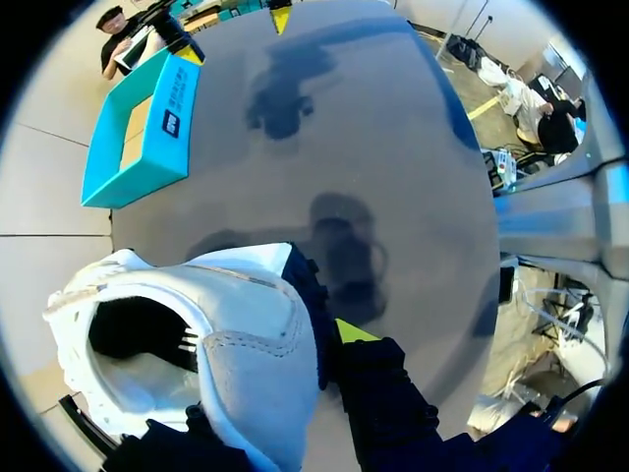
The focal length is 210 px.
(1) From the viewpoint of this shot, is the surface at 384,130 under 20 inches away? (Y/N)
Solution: Y
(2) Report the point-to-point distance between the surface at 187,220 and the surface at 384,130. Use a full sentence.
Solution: The actual distance between the surface at 187,220 and the surface at 384,130 is close to 17.0 inches.
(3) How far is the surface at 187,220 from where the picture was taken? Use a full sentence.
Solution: From the viewpoint of this photo, the surface at 187,220 is 14.6 inches away.
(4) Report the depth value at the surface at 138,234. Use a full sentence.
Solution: Along the camera's viewing axis, the surface at 138,234 is 15.2 inches out.
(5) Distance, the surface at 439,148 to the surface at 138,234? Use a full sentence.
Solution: The Euclidean distance from the surface at 439,148 to the surface at 138,234 measures 28.1 inches.
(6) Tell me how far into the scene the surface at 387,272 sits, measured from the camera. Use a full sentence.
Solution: As far as I can tell, the surface at 387,272 is 13.5 inches from the camera.
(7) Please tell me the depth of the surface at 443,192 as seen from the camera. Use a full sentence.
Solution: The camera sees the surface at 443,192 at a depth of 13.0 inches.
